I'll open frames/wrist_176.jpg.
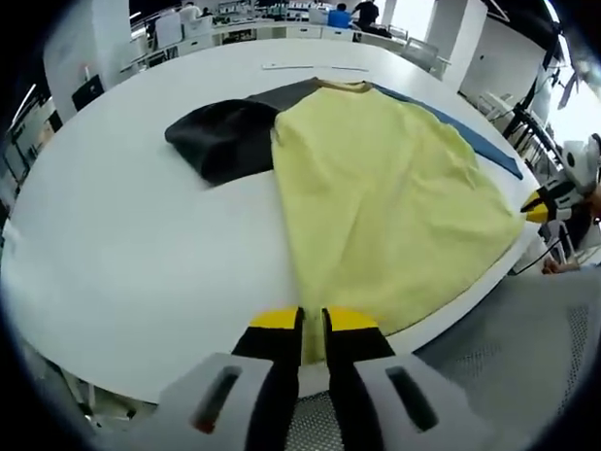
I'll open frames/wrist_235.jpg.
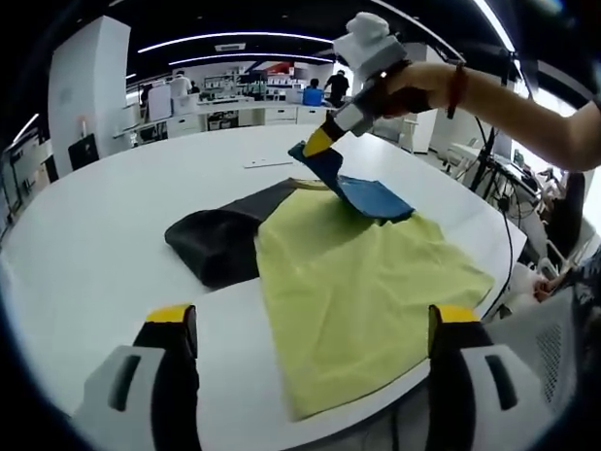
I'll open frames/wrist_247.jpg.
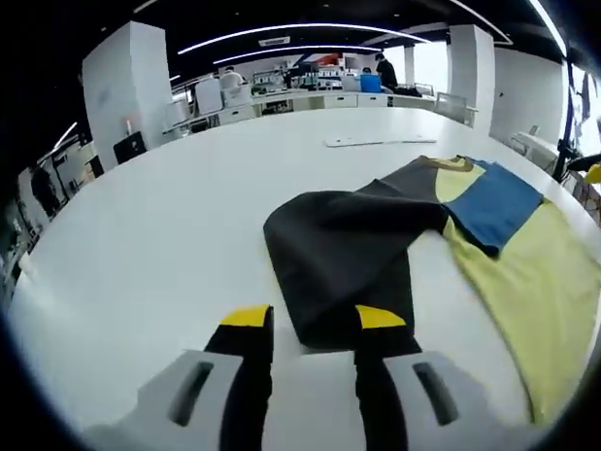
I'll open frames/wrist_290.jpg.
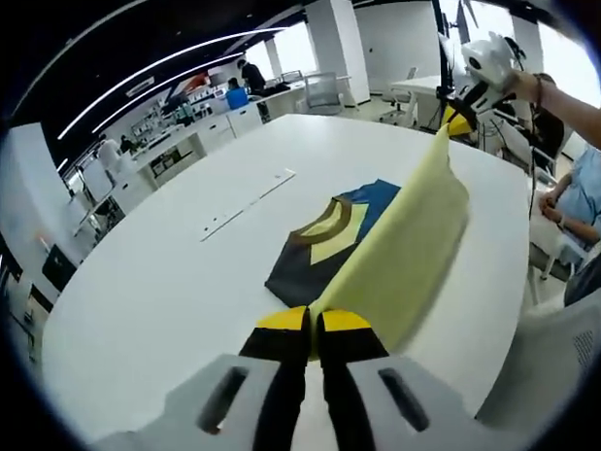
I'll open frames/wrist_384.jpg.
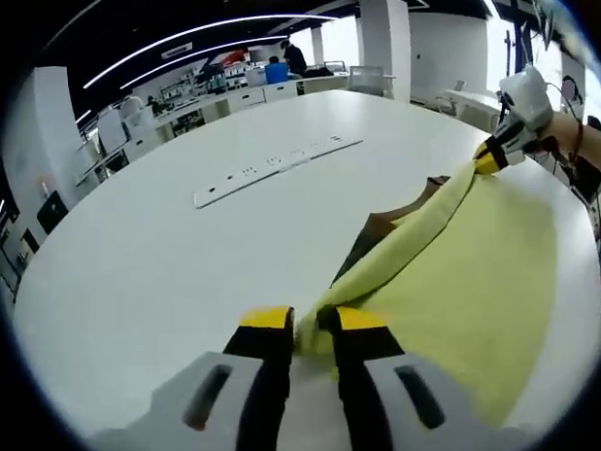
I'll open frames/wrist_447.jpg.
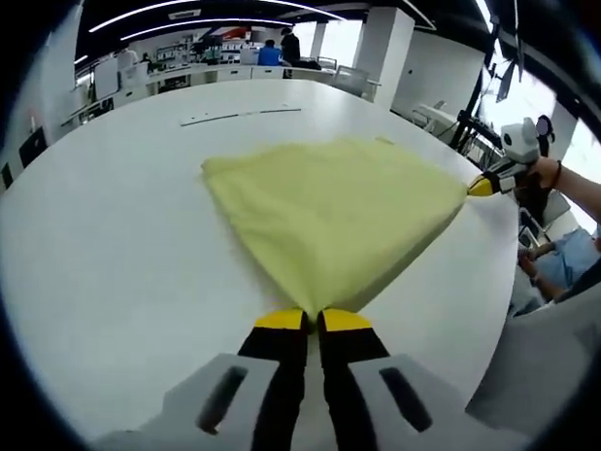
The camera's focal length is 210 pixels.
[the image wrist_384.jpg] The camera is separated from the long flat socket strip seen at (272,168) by twelve inches.
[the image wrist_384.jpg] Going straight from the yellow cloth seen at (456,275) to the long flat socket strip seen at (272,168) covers eleven inches.
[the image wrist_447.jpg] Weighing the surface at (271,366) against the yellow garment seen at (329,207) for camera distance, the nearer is the surface at (271,366).
